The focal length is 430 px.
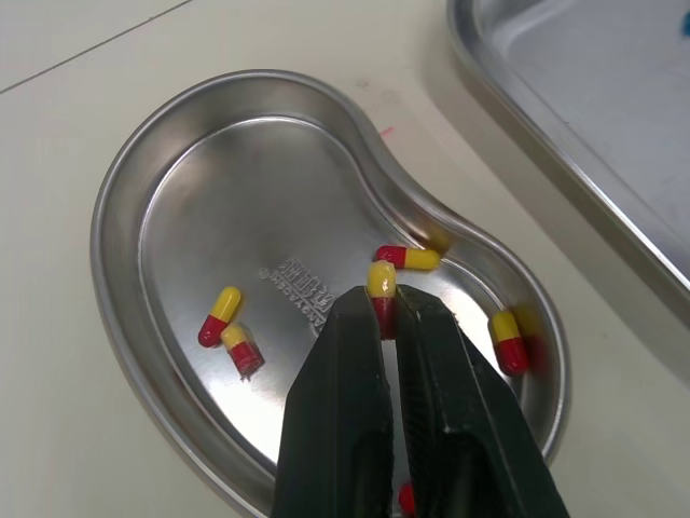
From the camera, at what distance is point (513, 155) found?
0.170 meters

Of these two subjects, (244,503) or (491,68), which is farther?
(491,68)

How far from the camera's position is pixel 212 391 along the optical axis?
145 mm

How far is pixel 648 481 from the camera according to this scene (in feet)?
0.421

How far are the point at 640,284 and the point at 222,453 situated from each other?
15.3 centimetres

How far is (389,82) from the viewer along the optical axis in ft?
0.622

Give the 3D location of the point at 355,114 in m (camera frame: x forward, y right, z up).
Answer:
(0.158, 0.003, 0.054)

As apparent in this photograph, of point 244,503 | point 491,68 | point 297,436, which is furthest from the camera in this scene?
point 491,68

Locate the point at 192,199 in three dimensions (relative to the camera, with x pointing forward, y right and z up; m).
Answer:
(0.171, -0.062, 0.024)

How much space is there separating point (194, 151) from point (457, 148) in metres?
0.108

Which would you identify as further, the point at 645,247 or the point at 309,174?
the point at 309,174

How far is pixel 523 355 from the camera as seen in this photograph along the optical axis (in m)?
0.136

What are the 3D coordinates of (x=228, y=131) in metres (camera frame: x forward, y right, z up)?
(0.176, -0.049, 0.053)

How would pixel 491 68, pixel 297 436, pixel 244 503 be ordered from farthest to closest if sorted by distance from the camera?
1. pixel 491 68
2. pixel 244 503
3. pixel 297 436

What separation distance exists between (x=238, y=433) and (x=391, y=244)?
0.084 metres

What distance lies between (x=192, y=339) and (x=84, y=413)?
0.045m

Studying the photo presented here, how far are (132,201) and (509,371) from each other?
0.487ft

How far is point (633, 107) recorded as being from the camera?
17.4 cm

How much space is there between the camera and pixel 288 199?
6.63 inches

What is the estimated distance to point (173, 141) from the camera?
16.9cm

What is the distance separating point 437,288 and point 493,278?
1.9 centimetres

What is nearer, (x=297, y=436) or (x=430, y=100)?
(x=297, y=436)

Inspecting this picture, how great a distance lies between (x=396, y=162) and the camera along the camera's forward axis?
15.3 centimetres
